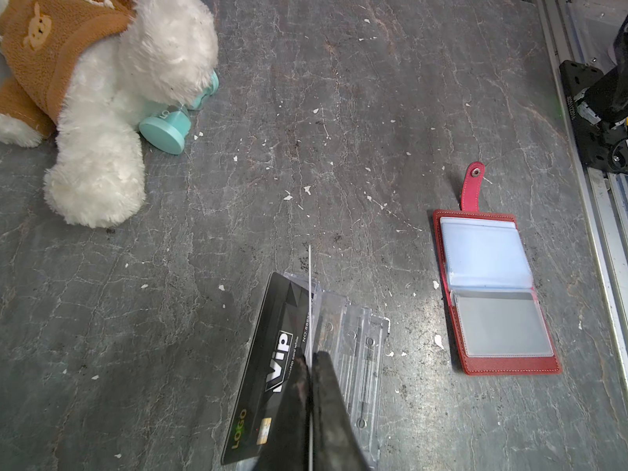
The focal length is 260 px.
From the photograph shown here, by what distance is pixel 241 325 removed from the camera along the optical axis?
24.5cm

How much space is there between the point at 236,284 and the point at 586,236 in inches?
16.54

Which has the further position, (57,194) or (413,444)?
(413,444)

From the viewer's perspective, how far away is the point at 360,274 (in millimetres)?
275

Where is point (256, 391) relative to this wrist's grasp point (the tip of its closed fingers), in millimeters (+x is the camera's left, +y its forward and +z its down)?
(29, 46, 30)

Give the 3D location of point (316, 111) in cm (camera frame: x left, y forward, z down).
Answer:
(-0.4, 34.1, -15.3)

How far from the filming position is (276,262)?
268 mm

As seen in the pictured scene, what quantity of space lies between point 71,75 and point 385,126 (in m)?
0.33

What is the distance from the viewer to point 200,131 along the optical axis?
0.31 m

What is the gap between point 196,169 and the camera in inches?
11.43

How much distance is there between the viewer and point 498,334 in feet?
0.86

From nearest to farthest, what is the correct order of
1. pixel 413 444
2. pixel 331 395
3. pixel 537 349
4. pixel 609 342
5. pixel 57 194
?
pixel 331 395
pixel 57 194
pixel 413 444
pixel 537 349
pixel 609 342

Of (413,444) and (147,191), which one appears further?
(147,191)

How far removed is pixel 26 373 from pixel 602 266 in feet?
1.92

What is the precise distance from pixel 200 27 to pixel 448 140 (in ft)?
1.03

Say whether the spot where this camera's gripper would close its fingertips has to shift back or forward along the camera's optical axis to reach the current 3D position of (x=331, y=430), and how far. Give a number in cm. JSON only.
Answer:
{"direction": "back", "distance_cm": 3.2}

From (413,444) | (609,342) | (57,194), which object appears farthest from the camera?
(609,342)

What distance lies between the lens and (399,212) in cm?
30.6

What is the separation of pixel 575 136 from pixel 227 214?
1.644 ft

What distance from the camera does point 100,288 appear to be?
0.24 meters

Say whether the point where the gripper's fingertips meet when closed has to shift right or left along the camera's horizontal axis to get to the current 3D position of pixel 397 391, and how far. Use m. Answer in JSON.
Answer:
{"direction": "right", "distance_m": 0.077}

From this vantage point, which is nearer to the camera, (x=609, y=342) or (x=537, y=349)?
(x=537, y=349)

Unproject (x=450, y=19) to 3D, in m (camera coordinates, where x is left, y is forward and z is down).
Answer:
(-0.238, 0.446, -0.353)

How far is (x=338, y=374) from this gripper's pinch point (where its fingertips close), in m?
0.16

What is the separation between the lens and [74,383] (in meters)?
0.22

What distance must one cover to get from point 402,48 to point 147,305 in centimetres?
47.3

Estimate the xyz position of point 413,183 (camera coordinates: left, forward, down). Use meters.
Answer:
(-0.122, 0.322, -0.060)
